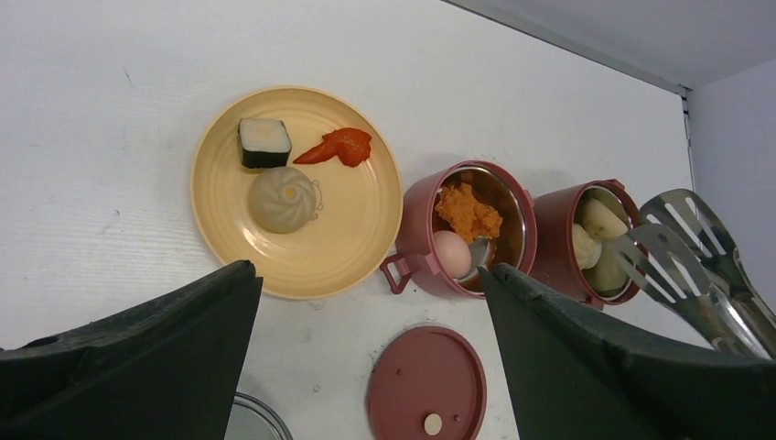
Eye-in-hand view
Q: lateral offset of the maroon container at pixel x=556, y=270 from the end effector's fingertips.
A) right 18.9 cm
B) left 18.9 cm
A) right 18.9 cm
How far apart sideways are the gripper tips and the plate at pixel x=314, y=261, and in what direction?
A) right 6.5 cm
B) left 6.5 cm
B) left 6.5 cm
Along the direction of approach, how far does the plate at pixel x=314, y=261 lie ahead of the tips?
A) 13.2 cm
B) 9.3 cm
A) 13.2 cm
What's the forward offset of the maroon container at pixel x=556, y=270 from the fingertips along the tool axis?
A) 26.5 cm
B) 15.4 cm
C) 8.9 cm
D) 5.2 cm
B) 15.4 cm
